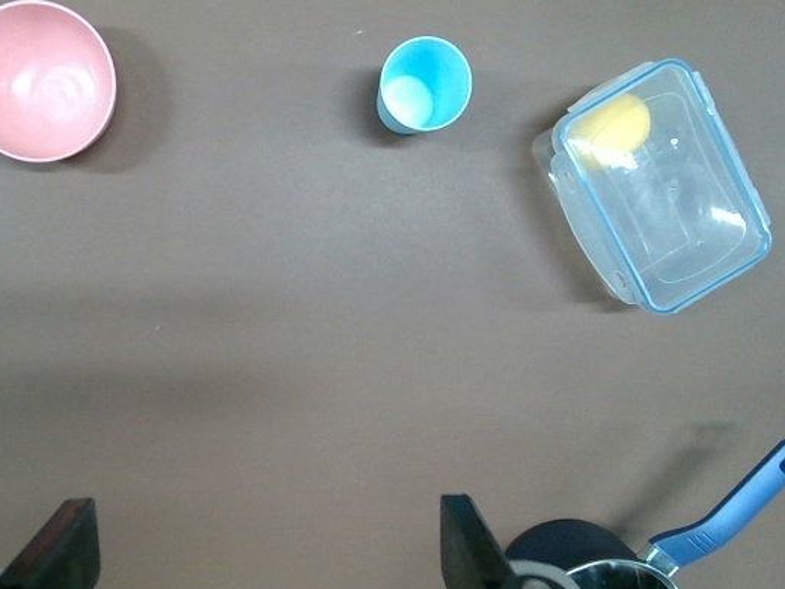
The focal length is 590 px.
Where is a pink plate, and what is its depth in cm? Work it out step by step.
Position in the image: (32, 64)
Endpoints: (35, 0), (35, 161)
Span in pixels = 161 - 0 = 161 px
True span ≈ 13.6 cm
Distance = focal length · true span / span in pixels = 590 · 13.6 / 161 = 49.8 cm
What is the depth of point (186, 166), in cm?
56.2
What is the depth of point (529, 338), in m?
0.593
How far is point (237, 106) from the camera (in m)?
0.558
